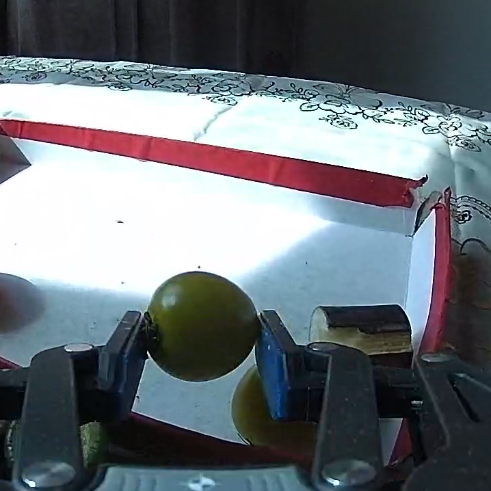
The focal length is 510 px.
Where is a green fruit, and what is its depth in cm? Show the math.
Position in the image: (206, 321)
Endpoints: (200, 271), (207, 380)
Size in pixels = √((207 − 200)² + (380 − 271)²) = 109 px
Actual size ≈ 2.8 cm
Distance = focal length × actual size ÷ size in pixels = 510 × 2.8 ÷ 109 = 13.1 cm
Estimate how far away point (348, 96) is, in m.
0.525
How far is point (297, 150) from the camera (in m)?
0.402
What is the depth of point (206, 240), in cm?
28.5
